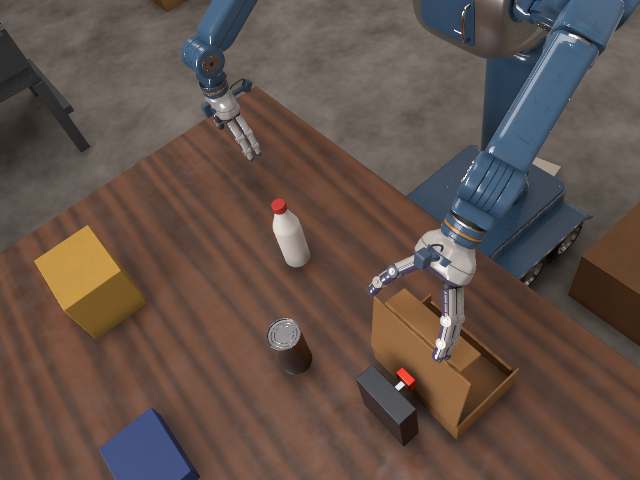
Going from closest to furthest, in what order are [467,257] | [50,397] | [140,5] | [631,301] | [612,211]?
[467,257], [50,397], [631,301], [612,211], [140,5]

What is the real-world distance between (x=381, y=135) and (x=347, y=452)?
71.13 inches

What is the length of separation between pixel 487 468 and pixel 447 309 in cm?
38.1

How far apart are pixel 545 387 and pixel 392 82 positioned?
205.5 cm

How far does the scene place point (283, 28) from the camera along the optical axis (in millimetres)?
3236

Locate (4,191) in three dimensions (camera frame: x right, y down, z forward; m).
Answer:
(-1.600, -0.246, 2.828)

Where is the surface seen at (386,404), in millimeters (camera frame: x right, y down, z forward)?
(112, 277, 940)

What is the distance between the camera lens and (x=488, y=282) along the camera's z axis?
1.19 m

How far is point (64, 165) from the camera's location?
112.78 inches

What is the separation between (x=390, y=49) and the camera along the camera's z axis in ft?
9.68

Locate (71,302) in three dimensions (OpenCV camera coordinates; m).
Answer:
(-0.522, 0.131, 1.170)

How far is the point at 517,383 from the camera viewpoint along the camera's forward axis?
3.451ft

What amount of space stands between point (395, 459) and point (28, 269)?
1.03 metres

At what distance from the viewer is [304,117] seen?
2758 mm

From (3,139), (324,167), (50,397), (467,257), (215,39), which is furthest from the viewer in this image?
(3,139)

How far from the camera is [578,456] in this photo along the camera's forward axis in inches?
37.86

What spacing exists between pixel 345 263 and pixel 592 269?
94.9 cm

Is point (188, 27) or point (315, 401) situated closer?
point (315, 401)

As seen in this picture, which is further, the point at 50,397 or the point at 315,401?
the point at 50,397

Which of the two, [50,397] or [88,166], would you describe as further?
[88,166]

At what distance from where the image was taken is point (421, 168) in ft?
7.99

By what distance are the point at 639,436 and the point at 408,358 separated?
1.380 ft

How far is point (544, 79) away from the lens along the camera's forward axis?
72.2 cm
